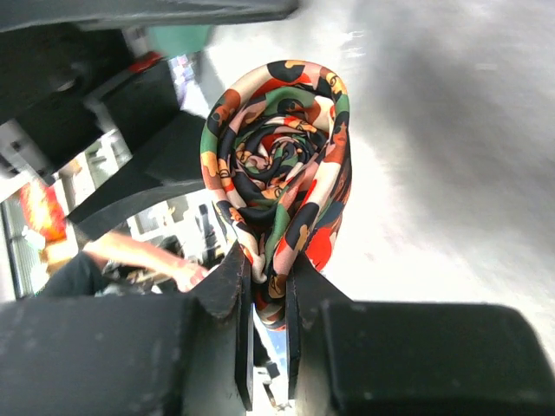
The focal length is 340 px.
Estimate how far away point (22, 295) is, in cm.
369.1
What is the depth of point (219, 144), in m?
0.132
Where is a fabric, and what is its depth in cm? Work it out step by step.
Location: (276, 151)
Edge pixels: (272, 63), (280, 328)
Size in the image = sqrt((280 - 272)^2 + (328 - 63)^2) = 265 px
Physical size: about 10.2 cm
Depth = focal length * physical size / size in the image = 340 * 10.2 / 265 = 13.1 cm
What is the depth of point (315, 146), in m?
0.138
